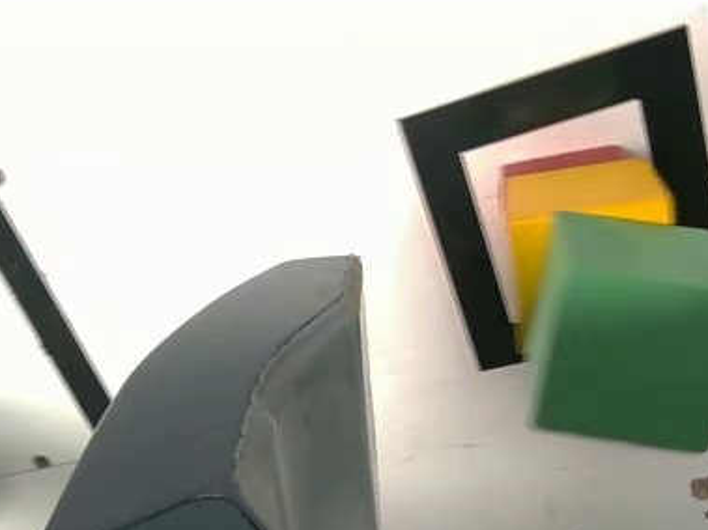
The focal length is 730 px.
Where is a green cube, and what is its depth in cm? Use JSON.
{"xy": [647, 306], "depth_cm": 14.9}
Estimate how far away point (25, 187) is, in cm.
30.1
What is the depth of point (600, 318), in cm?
15.2
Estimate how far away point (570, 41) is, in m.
0.238
